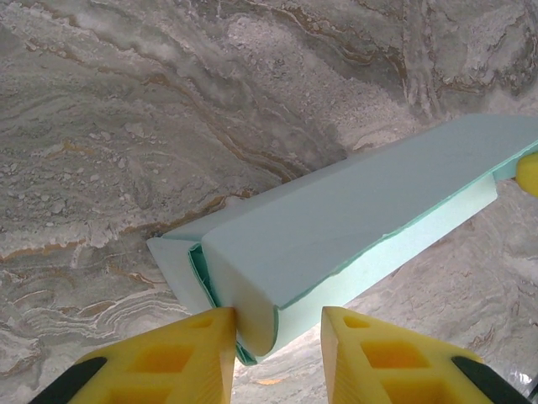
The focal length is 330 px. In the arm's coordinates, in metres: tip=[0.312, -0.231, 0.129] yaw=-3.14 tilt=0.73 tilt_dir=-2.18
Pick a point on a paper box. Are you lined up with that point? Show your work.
Paper box: pixel (362, 219)
Spot straight below the gripper: (189, 285)
Error right in the picture ≈ 0.018 m
Error up in the picture ≈ 0.029 m
Picture right, in the arm's axes = (cos(yaw), sin(yaw)) = (cos(-3.14), sin(-3.14)) = (-1.000, -0.002)
Picture up, in the arm's axes = (-sin(yaw), cos(yaw)) = (0.002, -1.000)
Move = error right × picture right + error up × picture up = 0.018 × (-1.000, -0.002) + 0.029 × (0.002, -1.000) = (-0.018, -0.029) m
Target = tip + move = (0.312, -0.231) + (-0.018, -0.029) = (0.294, -0.260) m
Distance to move = √((-0.018)² + (-0.029)²) = 0.034 m
Lined up (within 0.02 m)? 0.034 ≥ 0.02, so no
